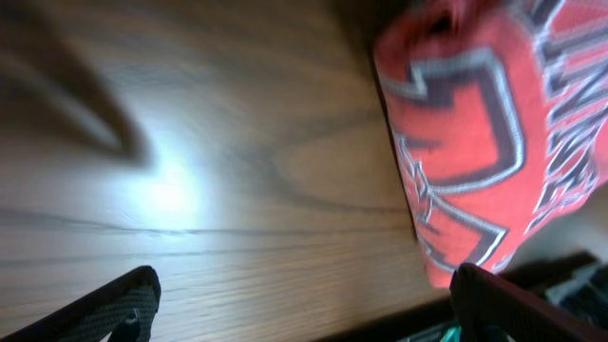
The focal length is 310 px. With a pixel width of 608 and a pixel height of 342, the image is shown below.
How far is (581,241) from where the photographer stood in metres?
0.431

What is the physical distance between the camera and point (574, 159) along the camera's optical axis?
0.134 m

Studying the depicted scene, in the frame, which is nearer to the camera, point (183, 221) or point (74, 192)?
point (74, 192)

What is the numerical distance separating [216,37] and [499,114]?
0.104m

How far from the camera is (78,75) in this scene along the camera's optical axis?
3.68 inches

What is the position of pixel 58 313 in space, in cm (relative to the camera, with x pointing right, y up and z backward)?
(-5.1, -2.9, -6.3)

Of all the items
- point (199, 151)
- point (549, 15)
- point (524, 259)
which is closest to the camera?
point (549, 15)

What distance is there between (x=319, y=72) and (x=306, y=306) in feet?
0.522

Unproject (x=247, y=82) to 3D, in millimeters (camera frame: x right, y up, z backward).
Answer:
(-22, 34, -117)

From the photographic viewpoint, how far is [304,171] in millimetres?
151

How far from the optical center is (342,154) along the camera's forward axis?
0.156m

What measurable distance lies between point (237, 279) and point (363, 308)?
127 mm

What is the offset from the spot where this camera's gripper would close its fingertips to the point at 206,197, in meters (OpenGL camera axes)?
(-0.043, 0.023, -0.040)

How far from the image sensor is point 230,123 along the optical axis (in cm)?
12.2

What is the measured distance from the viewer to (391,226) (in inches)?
8.18

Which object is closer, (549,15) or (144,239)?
(549,15)

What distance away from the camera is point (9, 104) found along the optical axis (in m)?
0.090

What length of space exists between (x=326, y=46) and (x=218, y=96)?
0.047 meters

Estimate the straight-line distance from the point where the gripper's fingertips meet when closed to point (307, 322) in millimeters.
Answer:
150

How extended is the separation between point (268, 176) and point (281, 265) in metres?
0.064

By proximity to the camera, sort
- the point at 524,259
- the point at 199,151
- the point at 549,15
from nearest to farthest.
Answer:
the point at 549,15
the point at 199,151
the point at 524,259

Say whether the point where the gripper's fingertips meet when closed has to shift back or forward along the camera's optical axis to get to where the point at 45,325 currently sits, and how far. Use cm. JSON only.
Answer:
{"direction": "back", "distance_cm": 3.6}

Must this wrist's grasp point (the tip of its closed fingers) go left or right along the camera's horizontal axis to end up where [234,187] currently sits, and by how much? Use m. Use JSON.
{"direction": "left", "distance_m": 0.031}

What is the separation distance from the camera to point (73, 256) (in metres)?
0.123

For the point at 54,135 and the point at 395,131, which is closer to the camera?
the point at 54,135

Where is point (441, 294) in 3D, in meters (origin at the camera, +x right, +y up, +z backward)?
(0.134, -0.121, -0.305)

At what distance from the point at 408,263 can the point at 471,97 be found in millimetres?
170
